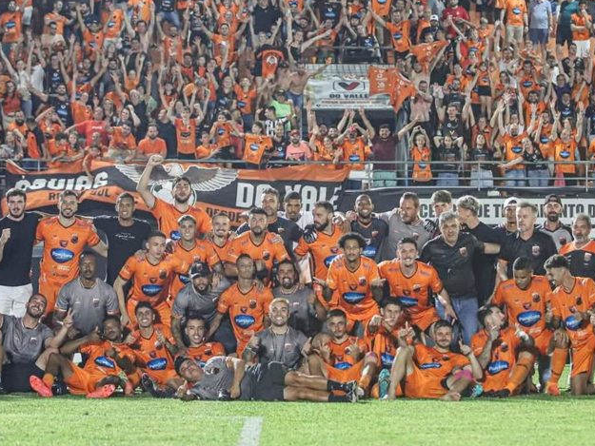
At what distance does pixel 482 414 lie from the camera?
10.1 m

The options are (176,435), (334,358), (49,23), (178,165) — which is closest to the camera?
(176,435)

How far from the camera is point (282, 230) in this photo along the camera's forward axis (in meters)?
13.0

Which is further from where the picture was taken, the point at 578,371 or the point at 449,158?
the point at 449,158

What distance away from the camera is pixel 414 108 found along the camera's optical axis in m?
20.3

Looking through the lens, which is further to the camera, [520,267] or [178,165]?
[178,165]

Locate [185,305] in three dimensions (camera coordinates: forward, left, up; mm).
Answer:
(12406, 1067, -786)

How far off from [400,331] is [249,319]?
1.52 m

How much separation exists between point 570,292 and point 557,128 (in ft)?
27.6

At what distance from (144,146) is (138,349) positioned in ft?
22.8

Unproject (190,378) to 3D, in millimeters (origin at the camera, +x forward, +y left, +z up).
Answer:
(11566, 943, -1380)

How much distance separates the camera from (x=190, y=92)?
2012 cm

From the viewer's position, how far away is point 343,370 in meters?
11.9

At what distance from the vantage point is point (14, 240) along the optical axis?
13.1 metres

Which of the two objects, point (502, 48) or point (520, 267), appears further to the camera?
point (502, 48)

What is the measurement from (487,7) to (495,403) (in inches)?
543

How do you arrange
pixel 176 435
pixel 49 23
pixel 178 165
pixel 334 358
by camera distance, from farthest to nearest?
pixel 49 23
pixel 178 165
pixel 334 358
pixel 176 435

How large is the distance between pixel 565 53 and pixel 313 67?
4.45 metres

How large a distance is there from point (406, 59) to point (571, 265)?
9.30 m

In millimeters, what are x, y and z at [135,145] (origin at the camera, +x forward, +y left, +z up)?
(19182, 2382, 1149)

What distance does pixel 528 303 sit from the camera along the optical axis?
12253 millimetres

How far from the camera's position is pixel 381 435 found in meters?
8.58

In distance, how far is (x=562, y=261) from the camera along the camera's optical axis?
39.6 feet
